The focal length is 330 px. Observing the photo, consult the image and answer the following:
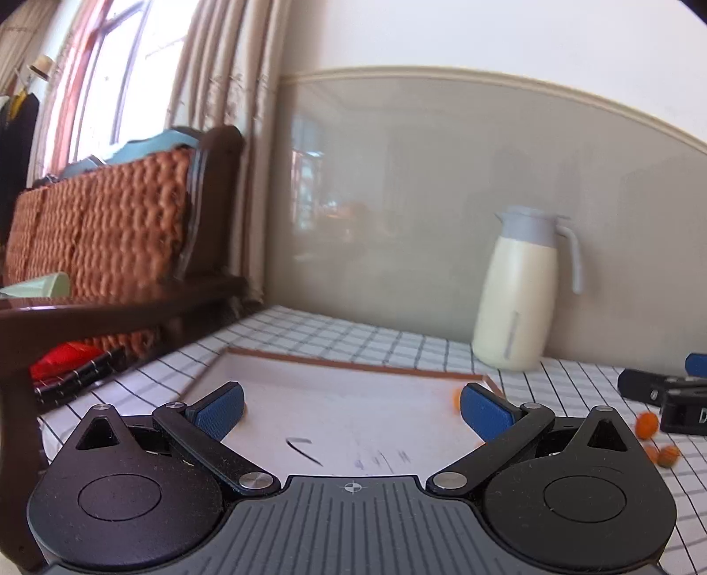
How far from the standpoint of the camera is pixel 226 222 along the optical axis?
691 millimetres

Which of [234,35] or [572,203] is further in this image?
[234,35]

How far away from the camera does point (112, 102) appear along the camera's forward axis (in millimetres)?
1016

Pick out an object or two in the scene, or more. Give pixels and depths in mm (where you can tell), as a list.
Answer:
- tray (352,369): 391 mm
- orange fruit (455,398)
- grey lid (529,227): 464 mm

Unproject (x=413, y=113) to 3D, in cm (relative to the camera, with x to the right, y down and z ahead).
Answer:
(12.7, -40.1, 59.9)

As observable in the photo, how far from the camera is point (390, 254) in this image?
679 millimetres

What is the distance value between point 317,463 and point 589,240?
63.6 centimetres

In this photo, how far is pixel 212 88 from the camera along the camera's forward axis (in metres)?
0.634

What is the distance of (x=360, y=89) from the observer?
619mm

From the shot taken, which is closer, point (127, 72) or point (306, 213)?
point (306, 213)

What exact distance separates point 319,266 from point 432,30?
2.067ft

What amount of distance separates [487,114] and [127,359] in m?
0.913

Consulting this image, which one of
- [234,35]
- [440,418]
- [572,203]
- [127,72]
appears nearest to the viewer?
[440,418]

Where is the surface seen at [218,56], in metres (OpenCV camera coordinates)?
(-0.337, -0.628, 0.607)

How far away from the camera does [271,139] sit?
0.678 meters

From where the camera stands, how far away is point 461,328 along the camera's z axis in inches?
25.94

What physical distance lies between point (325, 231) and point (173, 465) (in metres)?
0.683

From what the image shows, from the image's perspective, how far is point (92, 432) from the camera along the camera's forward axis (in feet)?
0.220
